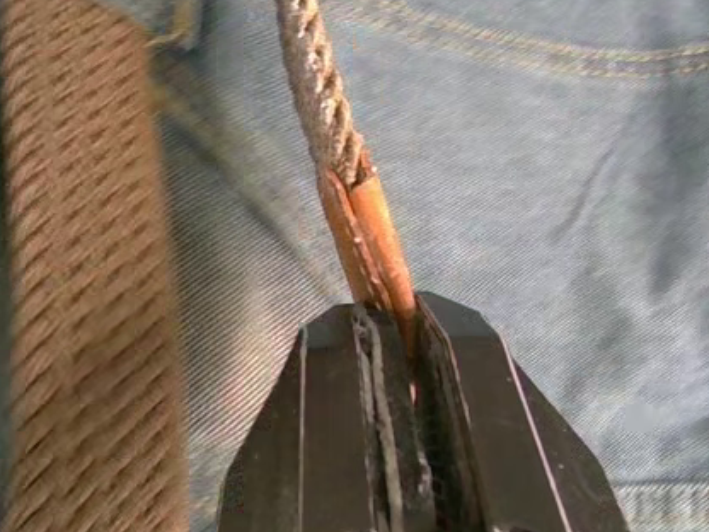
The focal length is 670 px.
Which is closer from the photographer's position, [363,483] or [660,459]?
[363,483]

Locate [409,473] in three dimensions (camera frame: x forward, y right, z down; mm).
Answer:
(64, 5, 20)

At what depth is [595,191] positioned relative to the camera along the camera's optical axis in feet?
0.72

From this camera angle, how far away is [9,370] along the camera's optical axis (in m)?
0.12

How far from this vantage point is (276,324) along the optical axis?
152 mm

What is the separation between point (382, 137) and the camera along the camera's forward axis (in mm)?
184

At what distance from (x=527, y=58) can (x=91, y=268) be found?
15.6 centimetres

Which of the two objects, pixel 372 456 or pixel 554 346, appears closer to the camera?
pixel 372 456

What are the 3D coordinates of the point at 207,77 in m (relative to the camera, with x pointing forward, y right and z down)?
(0.150, -0.033, -0.043)

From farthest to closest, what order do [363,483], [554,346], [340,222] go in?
[554,346] → [340,222] → [363,483]

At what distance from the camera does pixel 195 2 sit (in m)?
0.15

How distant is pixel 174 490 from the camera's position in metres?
0.11

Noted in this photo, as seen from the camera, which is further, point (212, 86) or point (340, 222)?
point (212, 86)

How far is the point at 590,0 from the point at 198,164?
158 mm

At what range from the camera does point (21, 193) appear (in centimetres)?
11.6

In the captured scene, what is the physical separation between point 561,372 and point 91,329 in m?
0.14

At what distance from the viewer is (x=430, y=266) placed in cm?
18.7

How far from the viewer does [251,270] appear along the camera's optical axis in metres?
0.15

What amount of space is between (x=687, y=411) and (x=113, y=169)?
0.19 m

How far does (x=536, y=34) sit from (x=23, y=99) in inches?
6.27

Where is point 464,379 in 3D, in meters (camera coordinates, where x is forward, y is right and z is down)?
(0.071, 0.012, 0.012)

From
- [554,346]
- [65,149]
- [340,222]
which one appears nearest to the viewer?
[340,222]

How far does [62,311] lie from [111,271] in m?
0.01
